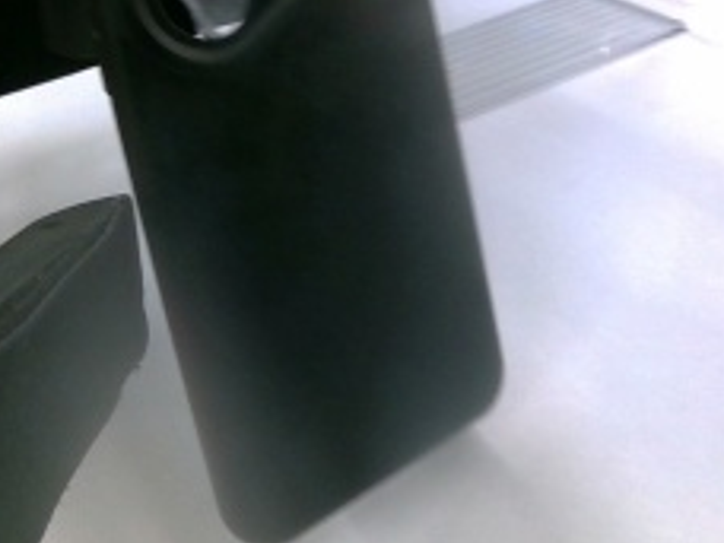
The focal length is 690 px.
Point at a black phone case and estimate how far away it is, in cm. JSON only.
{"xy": [284, 119], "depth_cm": 13.1}
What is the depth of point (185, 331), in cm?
12.9
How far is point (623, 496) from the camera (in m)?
0.178
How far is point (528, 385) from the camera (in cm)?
21.1
